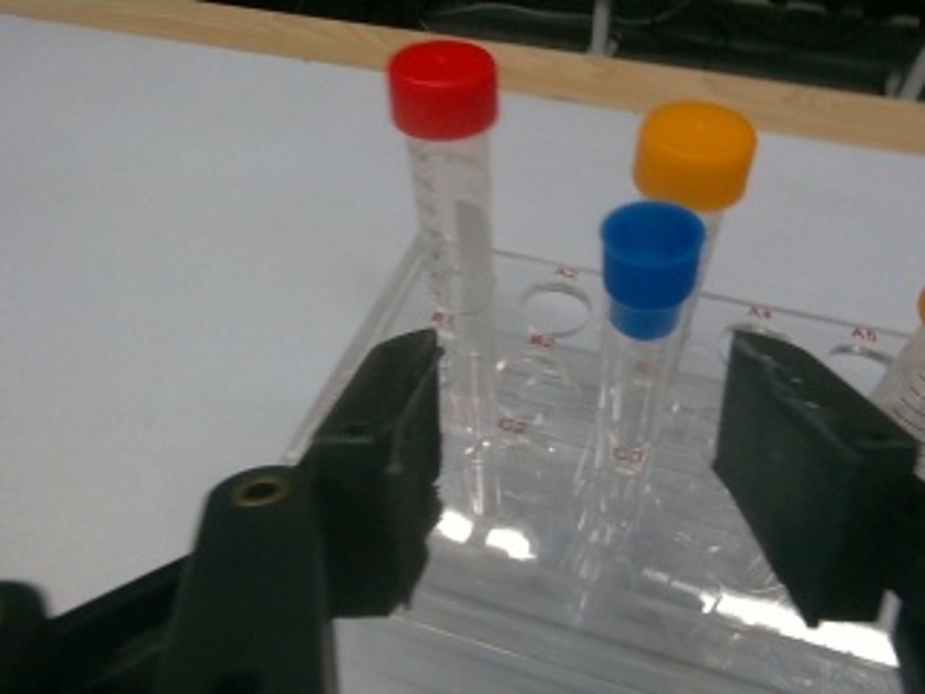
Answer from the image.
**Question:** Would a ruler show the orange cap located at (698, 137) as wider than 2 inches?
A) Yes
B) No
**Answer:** B) No

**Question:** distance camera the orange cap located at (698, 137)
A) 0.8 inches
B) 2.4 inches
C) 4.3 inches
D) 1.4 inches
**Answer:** C) 4.3 inches

